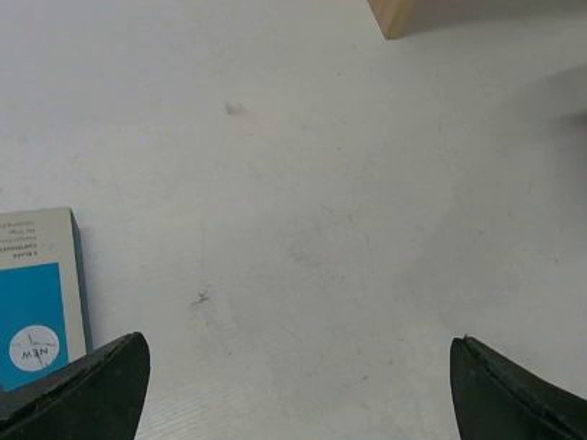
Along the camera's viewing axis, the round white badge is 342 millimetres out.
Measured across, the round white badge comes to 28 millimetres.
